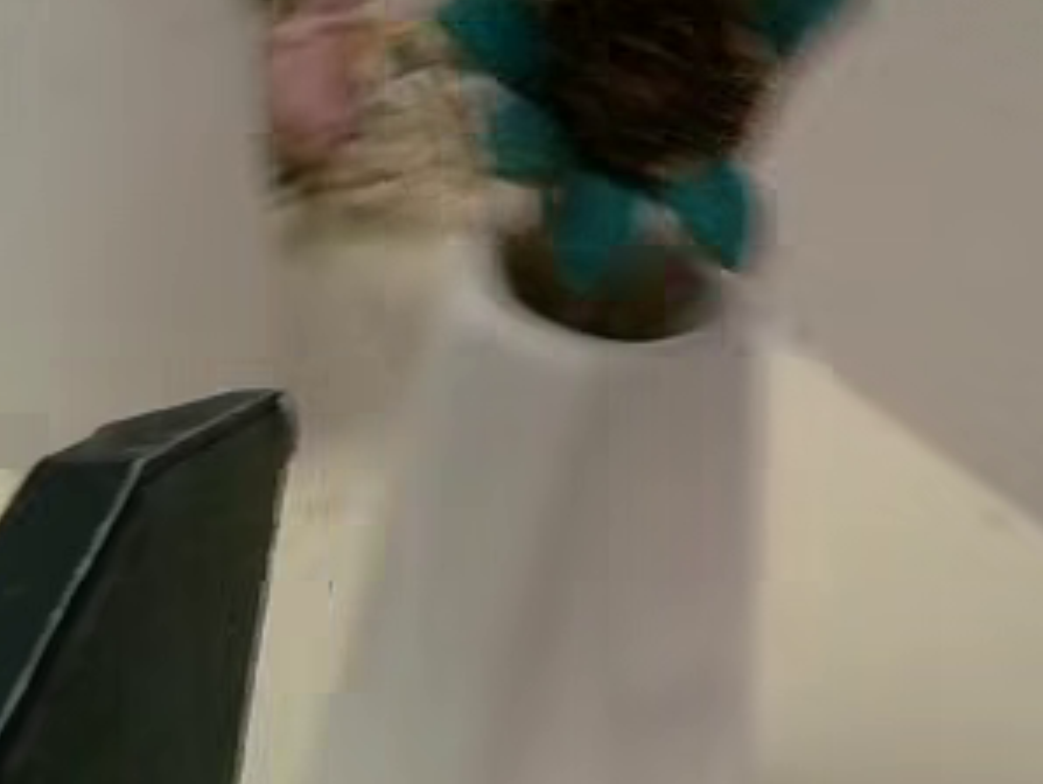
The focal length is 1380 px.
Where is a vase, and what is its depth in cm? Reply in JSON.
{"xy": [558, 621], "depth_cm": 19.2}
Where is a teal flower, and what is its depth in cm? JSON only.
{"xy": [652, 57], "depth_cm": 16.2}
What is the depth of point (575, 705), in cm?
20.0
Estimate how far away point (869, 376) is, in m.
0.442
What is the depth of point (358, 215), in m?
0.468
